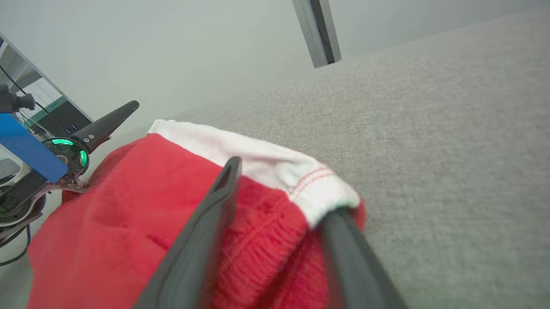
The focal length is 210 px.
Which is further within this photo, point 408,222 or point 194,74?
point 194,74

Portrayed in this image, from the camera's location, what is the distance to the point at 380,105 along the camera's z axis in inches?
5.71

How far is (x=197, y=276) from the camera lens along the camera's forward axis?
0.06 meters

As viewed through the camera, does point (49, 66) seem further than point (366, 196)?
Yes

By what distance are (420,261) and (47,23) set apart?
40.70 inches

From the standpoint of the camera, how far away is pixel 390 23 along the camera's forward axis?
44.5 cm

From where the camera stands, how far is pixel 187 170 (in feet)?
0.54

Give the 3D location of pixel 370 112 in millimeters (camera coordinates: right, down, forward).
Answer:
(66, -27, 144)

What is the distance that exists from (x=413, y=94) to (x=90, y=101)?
1.10m

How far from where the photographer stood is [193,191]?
5.95 inches

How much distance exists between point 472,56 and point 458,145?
0.317 feet

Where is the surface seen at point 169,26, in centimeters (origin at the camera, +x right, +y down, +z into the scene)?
(-28.0, -33.6, 55.3)

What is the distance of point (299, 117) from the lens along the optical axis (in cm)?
17.7

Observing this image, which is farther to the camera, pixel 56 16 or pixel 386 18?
pixel 56 16

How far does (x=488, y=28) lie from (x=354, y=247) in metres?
0.23

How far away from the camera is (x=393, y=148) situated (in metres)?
0.11

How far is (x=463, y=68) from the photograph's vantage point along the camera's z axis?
14.0 centimetres
